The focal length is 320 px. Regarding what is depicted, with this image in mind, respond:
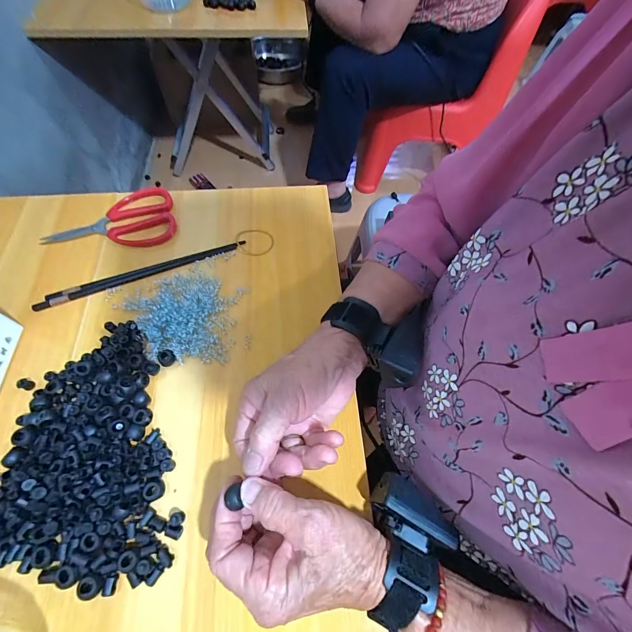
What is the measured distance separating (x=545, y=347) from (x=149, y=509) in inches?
12.98

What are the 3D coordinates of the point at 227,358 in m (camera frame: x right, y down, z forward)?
(-0.096, 0.046, 0.347)

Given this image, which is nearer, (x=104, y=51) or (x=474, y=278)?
(x=474, y=278)

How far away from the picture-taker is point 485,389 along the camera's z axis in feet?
0.787

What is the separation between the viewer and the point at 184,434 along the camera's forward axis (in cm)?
31.7

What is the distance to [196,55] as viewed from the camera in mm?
913

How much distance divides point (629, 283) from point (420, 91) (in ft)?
3.031

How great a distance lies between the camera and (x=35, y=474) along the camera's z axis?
27.8 cm

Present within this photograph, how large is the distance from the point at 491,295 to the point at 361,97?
2.664ft

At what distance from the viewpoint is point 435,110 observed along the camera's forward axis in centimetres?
93.4

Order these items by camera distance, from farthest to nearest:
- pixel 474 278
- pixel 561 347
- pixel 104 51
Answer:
pixel 104 51 → pixel 474 278 → pixel 561 347

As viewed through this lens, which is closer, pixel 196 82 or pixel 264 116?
pixel 196 82

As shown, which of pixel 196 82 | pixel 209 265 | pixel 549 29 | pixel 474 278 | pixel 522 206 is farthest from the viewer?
pixel 549 29

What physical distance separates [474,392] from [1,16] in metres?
1.020

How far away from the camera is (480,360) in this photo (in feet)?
0.778

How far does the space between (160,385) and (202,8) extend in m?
0.884

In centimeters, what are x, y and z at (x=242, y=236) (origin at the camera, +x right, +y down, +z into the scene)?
(-9.7, -10.6, 42.9)

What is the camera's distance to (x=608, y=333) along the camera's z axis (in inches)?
6.32

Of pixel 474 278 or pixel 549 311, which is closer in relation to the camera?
pixel 549 311

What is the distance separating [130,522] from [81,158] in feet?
3.117

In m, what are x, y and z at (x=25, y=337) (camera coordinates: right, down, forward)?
(-0.320, 0.023, 0.355)

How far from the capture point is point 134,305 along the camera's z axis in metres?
0.372

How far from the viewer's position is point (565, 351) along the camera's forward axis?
0.593 feet
